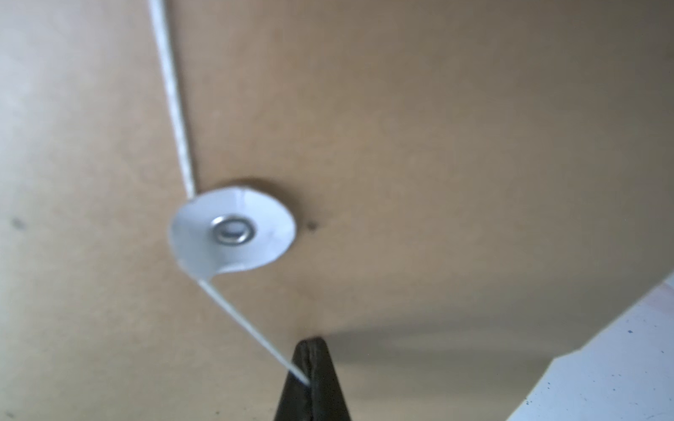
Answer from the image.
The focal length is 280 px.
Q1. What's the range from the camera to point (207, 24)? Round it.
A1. 4 cm, roughly.

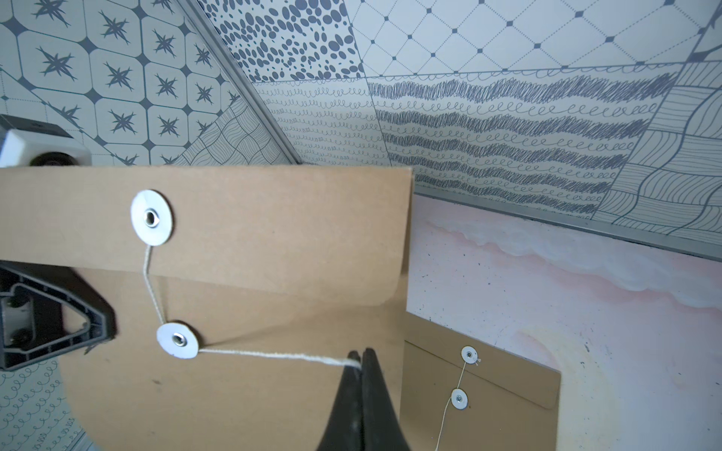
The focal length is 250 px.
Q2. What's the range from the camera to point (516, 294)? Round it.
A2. 44 cm, roughly.

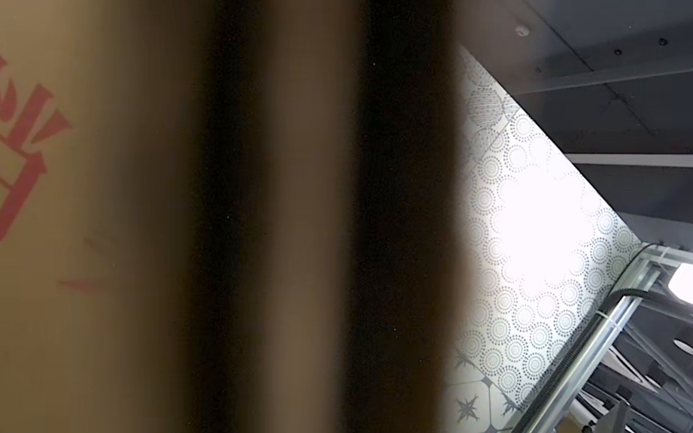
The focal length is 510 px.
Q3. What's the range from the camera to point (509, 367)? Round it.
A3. 91 cm, roughly.

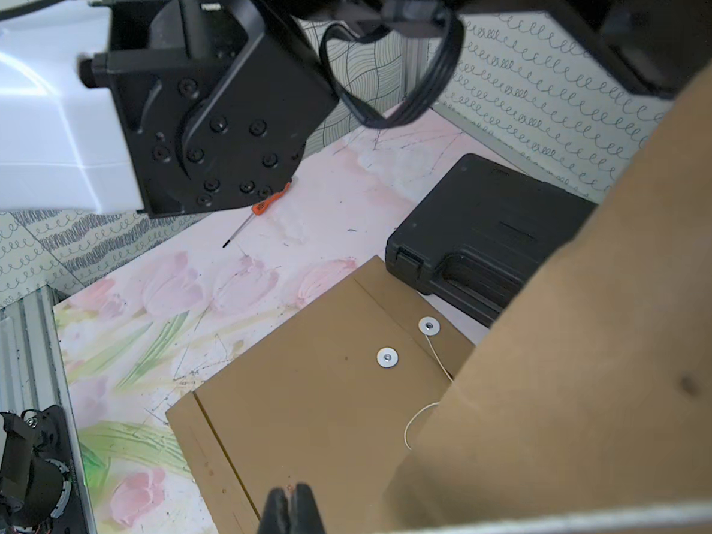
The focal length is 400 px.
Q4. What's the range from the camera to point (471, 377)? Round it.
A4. 10 cm, roughly.

